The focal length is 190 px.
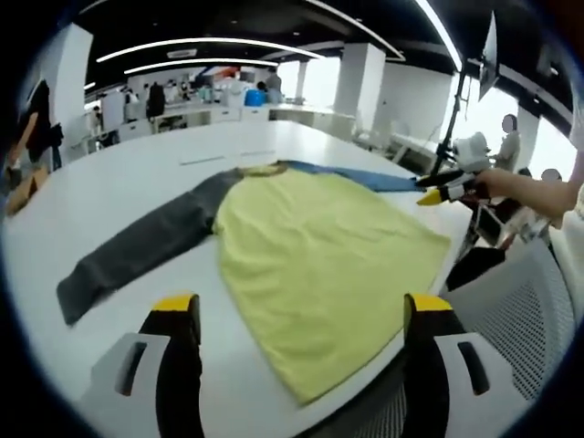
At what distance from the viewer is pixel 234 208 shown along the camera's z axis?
1.010 ft

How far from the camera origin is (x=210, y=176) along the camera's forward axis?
385mm

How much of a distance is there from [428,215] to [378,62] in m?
4.532

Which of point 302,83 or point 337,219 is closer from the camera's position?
point 337,219

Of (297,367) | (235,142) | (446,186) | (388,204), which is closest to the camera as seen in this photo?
(297,367)

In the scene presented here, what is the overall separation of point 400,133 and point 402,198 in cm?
247.2

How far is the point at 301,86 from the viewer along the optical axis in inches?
186.50

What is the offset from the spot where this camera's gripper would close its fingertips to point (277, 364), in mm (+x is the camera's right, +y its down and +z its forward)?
(-17, 81, 10)

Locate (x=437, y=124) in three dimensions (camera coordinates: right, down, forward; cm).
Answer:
(297.3, -198.1, 306.7)

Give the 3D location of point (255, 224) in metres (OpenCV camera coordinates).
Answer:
(-0.066, 0.013, 0.287)

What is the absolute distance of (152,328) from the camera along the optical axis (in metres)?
0.058

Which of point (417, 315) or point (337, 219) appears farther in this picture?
point (337, 219)

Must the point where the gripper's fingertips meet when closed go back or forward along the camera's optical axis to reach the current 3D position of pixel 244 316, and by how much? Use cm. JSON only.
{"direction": "forward", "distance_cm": 4.7}

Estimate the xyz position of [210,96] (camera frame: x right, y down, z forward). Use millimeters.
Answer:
(-2488, -3317, 4198)

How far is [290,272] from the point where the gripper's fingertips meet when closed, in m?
0.102

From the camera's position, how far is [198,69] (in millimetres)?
3846

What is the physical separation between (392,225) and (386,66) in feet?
17.016

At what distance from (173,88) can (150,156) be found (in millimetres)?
5675

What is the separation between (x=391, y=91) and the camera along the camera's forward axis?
3558 millimetres

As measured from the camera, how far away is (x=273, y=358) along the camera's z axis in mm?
139

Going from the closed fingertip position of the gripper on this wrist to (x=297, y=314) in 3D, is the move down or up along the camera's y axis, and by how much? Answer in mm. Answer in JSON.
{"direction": "down", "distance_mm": 50}

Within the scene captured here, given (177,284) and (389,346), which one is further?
(177,284)

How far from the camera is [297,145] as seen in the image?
68.1cm

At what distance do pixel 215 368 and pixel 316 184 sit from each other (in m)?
0.375

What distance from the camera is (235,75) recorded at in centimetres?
448.5

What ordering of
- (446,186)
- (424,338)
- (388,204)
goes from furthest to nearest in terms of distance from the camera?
1. (388,204)
2. (446,186)
3. (424,338)

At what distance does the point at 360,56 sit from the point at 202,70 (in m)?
4.353
